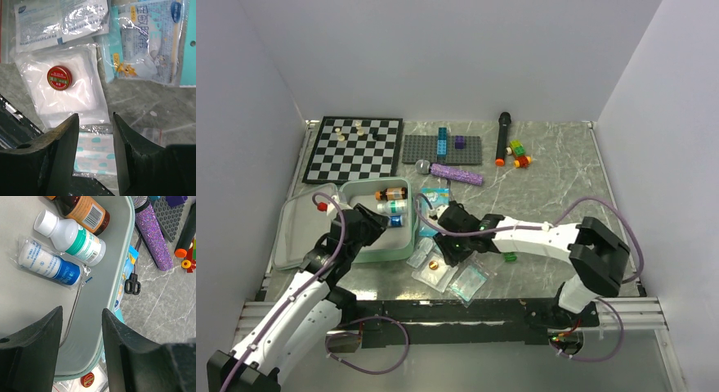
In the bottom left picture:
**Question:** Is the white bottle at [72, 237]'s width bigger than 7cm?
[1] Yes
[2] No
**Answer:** 2

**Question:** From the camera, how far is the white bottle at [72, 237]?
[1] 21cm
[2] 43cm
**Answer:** 1

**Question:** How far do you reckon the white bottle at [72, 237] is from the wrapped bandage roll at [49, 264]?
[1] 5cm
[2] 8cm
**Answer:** 1

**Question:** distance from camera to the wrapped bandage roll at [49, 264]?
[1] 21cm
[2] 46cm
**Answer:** 1

